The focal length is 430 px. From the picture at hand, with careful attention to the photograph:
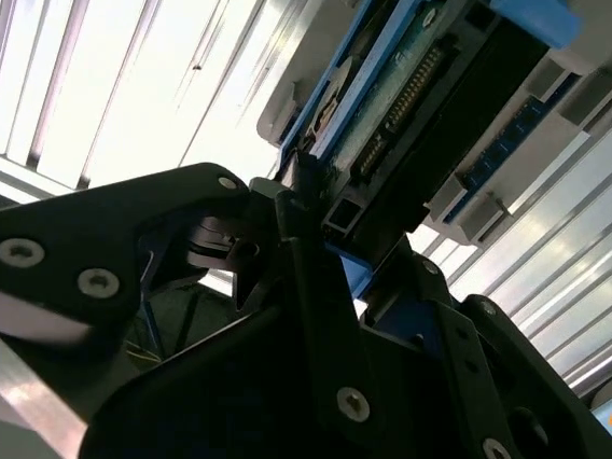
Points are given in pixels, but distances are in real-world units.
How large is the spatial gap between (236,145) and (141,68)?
8.4 cm

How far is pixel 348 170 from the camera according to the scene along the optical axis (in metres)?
0.119

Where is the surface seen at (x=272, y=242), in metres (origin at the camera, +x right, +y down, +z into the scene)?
(-0.009, 0.004, 0.116)

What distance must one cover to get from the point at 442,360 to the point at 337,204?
1.87 inches

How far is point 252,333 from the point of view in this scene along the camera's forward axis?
0.264 feet

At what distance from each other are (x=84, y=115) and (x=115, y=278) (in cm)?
28.8

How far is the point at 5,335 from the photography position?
0.215 feet

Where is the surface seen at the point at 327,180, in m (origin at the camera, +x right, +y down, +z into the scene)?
(0.007, -0.015, 0.134)

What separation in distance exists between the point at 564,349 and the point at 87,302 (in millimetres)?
499

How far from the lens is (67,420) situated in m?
0.062

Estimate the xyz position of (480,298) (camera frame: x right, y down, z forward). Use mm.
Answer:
(52, 21, 126)

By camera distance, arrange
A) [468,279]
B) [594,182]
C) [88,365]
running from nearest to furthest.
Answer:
[88,365] → [594,182] → [468,279]

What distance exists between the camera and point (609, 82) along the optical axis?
0.889ft

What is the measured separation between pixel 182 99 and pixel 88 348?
10.60 inches

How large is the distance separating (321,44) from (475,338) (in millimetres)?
234

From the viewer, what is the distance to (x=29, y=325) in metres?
0.064

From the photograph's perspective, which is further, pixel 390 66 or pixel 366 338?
pixel 390 66

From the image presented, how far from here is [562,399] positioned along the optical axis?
0.097m

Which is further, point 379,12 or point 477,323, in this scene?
point 379,12

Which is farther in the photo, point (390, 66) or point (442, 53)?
point (390, 66)

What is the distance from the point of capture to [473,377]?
0.086 metres

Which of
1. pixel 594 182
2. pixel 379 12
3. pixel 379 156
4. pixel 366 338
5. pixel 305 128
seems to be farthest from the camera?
pixel 594 182

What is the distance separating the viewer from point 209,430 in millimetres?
62
